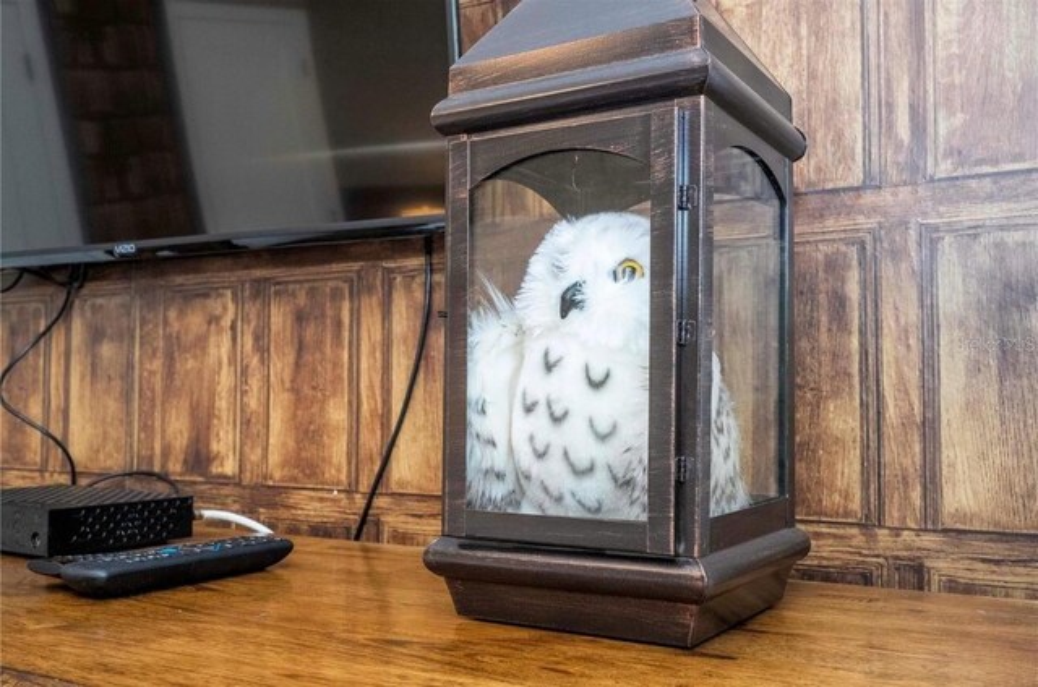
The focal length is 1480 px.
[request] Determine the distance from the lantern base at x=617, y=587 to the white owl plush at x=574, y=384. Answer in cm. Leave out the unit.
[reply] 17.0
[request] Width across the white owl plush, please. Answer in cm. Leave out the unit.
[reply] 21.0
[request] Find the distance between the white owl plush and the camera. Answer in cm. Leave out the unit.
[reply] 122.2
